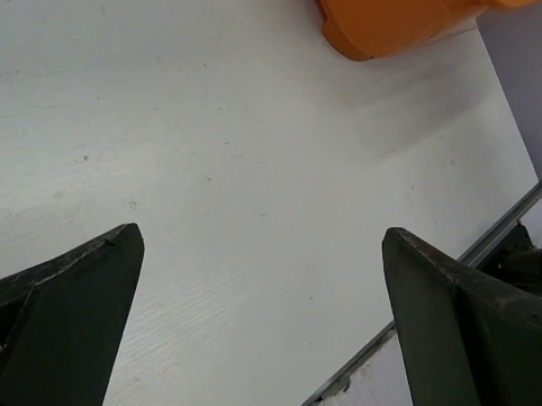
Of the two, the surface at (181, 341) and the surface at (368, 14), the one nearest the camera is the surface at (181, 341).
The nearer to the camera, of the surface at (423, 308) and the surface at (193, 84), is the surface at (423, 308).
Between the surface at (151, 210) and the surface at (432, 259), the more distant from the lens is the surface at (151, 210).
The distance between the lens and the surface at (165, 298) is 12.5 in.
